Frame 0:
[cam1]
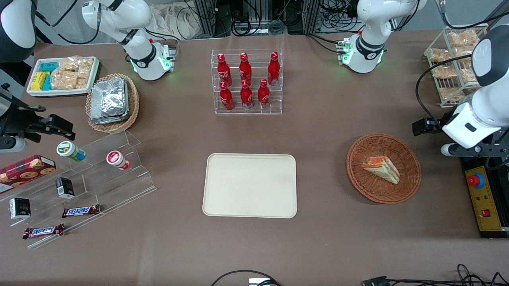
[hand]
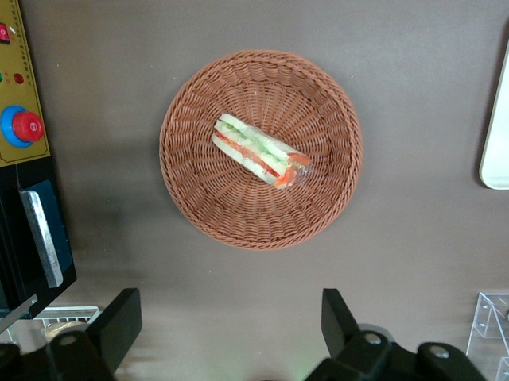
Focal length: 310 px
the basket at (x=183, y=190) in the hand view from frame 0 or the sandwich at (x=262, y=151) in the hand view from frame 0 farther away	basket
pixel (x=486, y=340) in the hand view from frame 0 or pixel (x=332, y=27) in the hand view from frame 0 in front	pixel (x=332, y=27) in the hand view from frame 0
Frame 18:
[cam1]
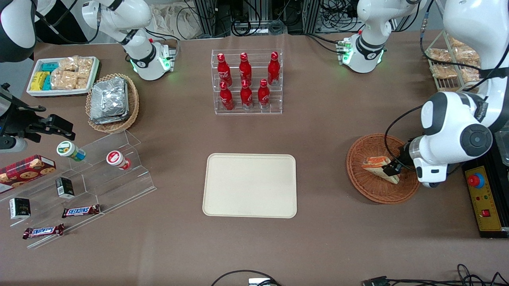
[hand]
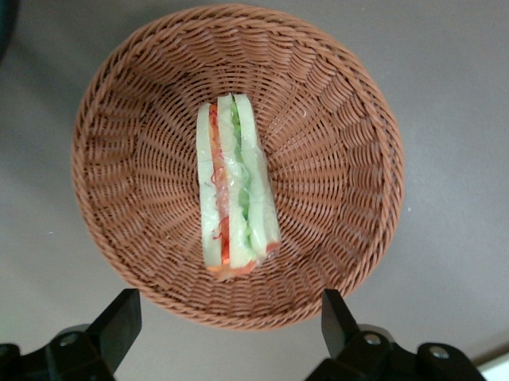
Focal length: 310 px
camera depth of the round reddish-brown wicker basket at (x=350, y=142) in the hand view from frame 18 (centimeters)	28
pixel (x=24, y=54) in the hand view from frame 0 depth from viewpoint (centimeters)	44
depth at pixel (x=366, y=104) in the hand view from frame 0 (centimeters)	47
